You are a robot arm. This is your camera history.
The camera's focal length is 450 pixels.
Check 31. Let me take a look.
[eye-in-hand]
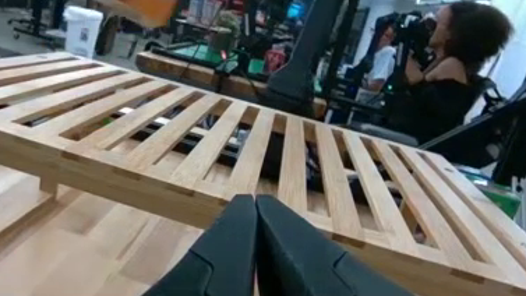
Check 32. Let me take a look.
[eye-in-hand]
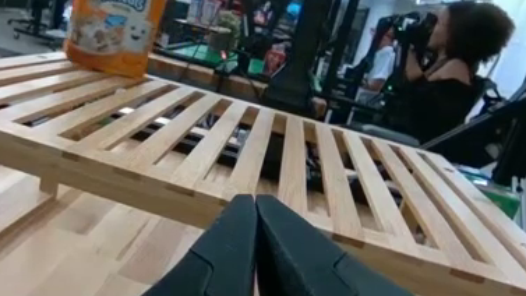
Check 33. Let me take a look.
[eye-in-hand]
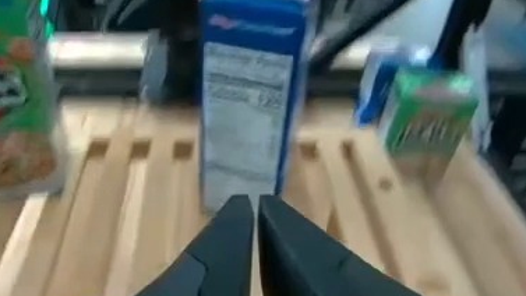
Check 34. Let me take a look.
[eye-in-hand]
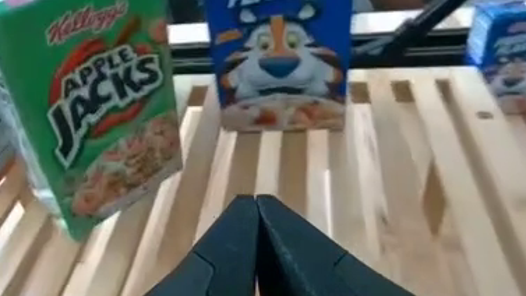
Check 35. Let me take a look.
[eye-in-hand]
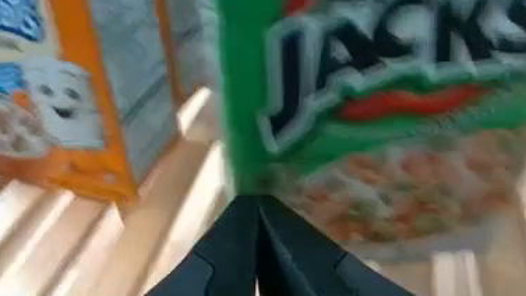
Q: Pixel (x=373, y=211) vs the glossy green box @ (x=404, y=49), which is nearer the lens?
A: the glossy green box @ (x=404, y=49)
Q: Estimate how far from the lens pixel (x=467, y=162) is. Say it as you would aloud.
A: eleven centimetres
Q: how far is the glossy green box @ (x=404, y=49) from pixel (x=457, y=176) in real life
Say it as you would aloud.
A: four centimetres
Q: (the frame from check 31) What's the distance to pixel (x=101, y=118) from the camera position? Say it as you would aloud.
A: twenty-eight centimetres
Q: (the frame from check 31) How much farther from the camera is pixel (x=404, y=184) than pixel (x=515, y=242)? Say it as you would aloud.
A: five centimetres
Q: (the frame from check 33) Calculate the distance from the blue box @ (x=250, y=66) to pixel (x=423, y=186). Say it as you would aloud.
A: thirty-nine centimetres
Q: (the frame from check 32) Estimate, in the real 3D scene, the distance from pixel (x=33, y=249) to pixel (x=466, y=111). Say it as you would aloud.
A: one hundred eighty-three centimetres
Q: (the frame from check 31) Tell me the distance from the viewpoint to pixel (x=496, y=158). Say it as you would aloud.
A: seventy-seven centimetres
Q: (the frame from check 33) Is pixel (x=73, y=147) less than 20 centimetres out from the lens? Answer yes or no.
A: no
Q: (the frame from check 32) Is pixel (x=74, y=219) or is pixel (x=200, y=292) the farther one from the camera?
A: pixel (x=74, y=219)
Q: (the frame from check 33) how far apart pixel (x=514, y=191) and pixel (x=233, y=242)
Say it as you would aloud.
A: fifty-four centimetres
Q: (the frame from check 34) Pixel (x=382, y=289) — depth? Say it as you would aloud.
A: seven centimetres
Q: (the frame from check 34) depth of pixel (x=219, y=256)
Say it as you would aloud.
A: seven centimetres
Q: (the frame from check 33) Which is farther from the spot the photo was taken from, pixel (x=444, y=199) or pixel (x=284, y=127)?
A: pixel (x=444, y=199)
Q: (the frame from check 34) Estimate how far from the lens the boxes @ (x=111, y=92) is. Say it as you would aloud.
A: twenty centimetres
